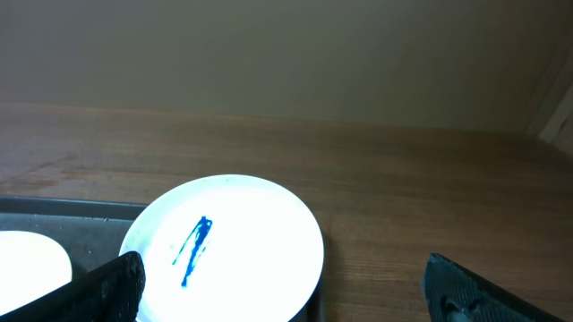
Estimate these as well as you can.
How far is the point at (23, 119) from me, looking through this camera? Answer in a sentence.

In this image, the depth of the point at (23, 119) is roughly 53.6 cm.

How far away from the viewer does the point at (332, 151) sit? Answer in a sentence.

From where the picture was taken, the point at (332, 151) is about 50.1 cm away.

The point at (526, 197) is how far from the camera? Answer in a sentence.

From the viewpoint of this photo, the point at (526, 197) is 42.3 cm away.

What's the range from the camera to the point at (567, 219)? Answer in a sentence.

The distance between the lens and the point at (567, 219) is 38.4 cm.

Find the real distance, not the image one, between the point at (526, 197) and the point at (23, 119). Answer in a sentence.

The segment joining the point at (526, 197) and the point at (23, 119) has a length of 86.0 cm.

